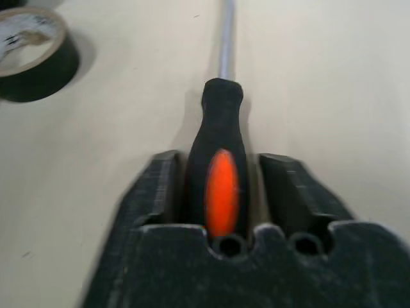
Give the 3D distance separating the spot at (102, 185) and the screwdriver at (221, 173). About 4.9 centimetres
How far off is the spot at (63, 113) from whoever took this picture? About 12.2 centimetres
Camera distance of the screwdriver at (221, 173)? About 8.8 centimetres
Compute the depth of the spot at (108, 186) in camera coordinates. About 10.2 centimetres
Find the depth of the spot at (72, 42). About 13.5 centimetres
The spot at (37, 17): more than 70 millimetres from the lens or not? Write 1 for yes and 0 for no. 1
